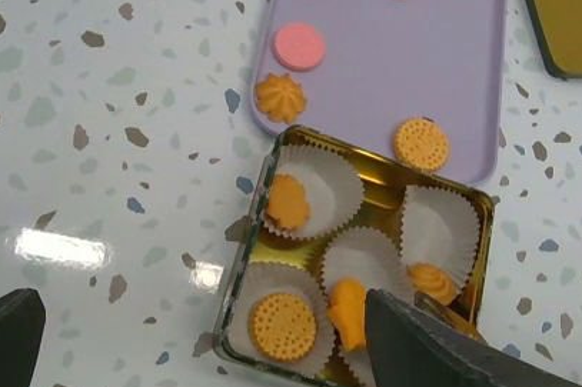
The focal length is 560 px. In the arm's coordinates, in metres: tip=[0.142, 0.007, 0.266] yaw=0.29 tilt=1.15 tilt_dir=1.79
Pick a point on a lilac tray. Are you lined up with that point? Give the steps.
Lilac tray: pixel (421, 53)
Where the gripper would land if lowered vertically: (156, 348)
Error right in the picture ≈ 0.227 m
Error up in the picture ≈ 0.260 m
Picture right, in the arm's axes = (cos(yaw), sin(yaw)) = (cos(0.29), sin(0.29)) = (0.958, 0.286)
Picture up, in the arm's axes = (-sin(yaw), cos(yaw)) = (-0.286, 0.958)
Move = error right · picture right + error up · picture up = 0.227 · (0.958, 0.286) + 0.260 · (-0.286, 0.958) = (0.143, 0.314) m
New position = tip + move = (0.142, 0.007) + (0.143, 0.314) = (0.285, 0.321) m
Length of the move = √(0.143² + 0.314²) = 0.345 m
Lined up (within 0.02 m)? 0.345 ≥ 0.02, so no
